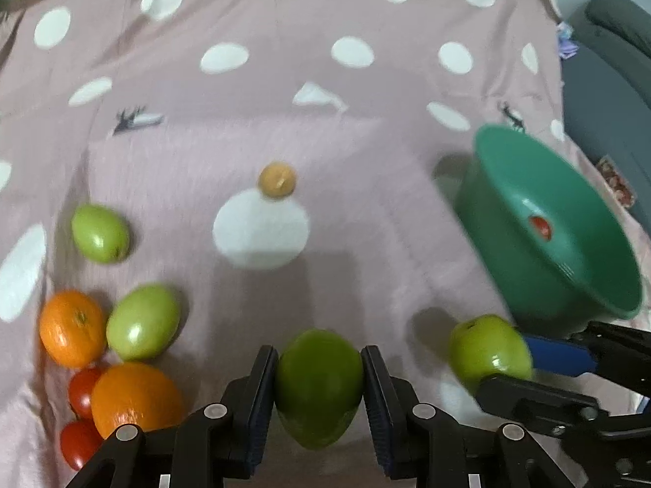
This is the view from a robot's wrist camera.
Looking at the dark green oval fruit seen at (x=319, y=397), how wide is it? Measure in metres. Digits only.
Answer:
0.031
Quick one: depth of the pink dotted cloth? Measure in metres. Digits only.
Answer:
0.226
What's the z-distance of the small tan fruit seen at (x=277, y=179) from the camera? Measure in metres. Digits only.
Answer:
0.209
